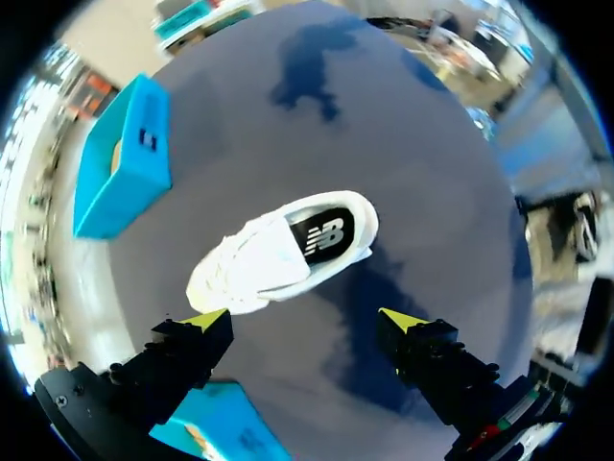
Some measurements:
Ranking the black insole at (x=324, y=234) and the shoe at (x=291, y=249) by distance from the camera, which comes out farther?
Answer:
black insole
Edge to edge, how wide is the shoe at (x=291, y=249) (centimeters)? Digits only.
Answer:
8.7
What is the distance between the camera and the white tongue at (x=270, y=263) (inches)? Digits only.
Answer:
7.8
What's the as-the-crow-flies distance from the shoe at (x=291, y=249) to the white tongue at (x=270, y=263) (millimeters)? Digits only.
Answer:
25
